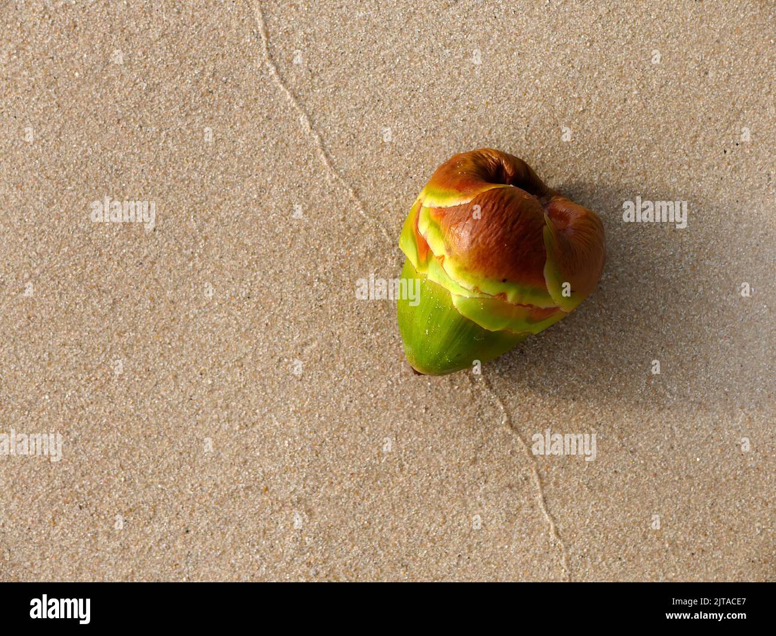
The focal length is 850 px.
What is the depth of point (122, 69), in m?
0.218
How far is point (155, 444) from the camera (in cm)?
21.8
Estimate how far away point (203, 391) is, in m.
0.218
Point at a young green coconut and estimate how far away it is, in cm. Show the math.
Pixel: (491, 261)
Opposite edges: (413, 367), (545, 185)
Size in pixels = sqrt((545 - 413)^2 + (367 - 185)^2) = 225 px
Real size ≈ 5.0 cm
Distance from the camera = focal length * real size / size in pixels = 850 * 5.0 / 225 = 18.9 cm
